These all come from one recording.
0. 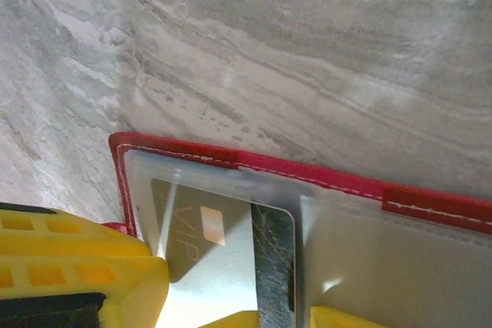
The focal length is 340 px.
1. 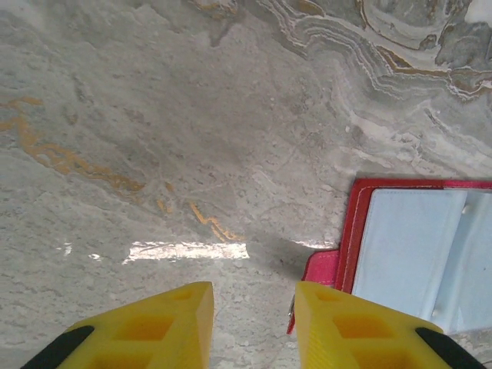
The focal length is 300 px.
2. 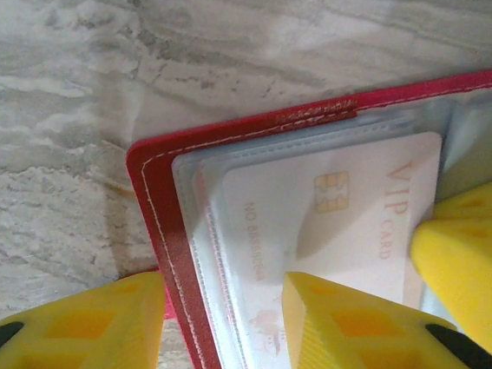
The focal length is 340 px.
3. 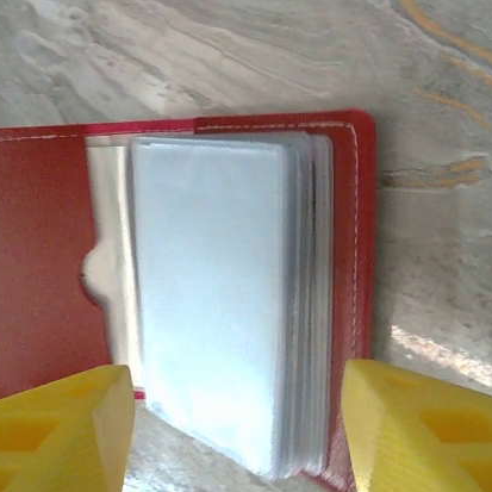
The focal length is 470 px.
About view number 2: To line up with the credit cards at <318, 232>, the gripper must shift right.
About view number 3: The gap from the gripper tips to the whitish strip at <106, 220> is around 8.4 centimetres.
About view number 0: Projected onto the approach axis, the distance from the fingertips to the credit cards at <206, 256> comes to 1.9 centimetres.
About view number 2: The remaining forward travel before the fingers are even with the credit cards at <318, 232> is 0.7 centimetres.
